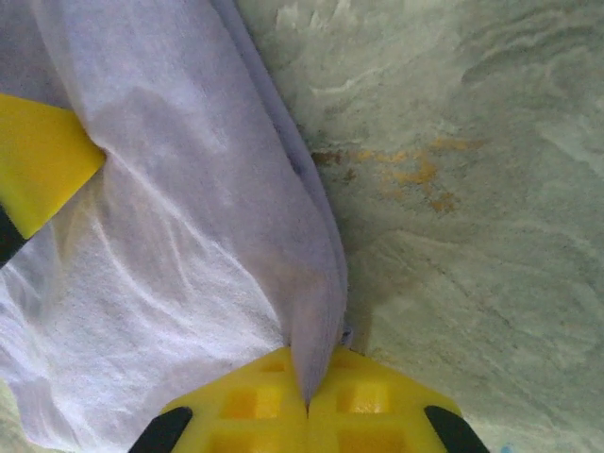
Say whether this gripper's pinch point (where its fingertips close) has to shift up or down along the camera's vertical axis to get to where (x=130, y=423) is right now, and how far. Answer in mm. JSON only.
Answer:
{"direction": "down", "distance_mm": 44}

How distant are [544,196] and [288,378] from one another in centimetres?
5.8

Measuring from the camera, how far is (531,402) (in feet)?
0.252

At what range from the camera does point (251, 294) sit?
3.73 inches

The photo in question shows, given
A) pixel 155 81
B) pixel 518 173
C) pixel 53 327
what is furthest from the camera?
pixel 53 327

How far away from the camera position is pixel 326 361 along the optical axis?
80mm

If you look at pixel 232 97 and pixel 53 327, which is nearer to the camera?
pixel 232 97

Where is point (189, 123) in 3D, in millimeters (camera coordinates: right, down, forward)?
(-26, -23, 82)

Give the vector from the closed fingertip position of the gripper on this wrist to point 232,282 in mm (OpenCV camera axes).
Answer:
(-19, -21, 3)

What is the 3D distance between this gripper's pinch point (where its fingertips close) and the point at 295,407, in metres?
0.030

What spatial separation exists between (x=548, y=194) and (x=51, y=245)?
5.94 inches

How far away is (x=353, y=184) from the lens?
78mm

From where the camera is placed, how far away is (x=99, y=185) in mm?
109

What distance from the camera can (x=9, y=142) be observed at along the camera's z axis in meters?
0.080

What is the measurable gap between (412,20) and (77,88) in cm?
8.5

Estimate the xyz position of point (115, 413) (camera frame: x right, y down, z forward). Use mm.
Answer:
(-77, 76, 149)

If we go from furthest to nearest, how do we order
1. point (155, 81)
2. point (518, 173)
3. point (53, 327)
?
point (53, 327), point (155, 81), point (518, 173)

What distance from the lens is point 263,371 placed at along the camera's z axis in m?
0.078

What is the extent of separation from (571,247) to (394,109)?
3.9 centimetres

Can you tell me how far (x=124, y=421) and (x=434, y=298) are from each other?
0.454 ft

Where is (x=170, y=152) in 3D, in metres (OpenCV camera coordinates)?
(-0.032, -0.018, 0.088)

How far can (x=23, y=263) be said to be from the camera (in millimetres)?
155

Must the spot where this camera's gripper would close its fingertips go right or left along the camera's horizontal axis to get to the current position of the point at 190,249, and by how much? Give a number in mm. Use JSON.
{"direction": "left", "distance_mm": 31}

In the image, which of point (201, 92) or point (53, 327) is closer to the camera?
point (201, 92)

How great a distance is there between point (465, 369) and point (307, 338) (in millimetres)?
36

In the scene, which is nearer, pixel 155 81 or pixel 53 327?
pixel 155 81

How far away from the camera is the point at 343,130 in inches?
2.91
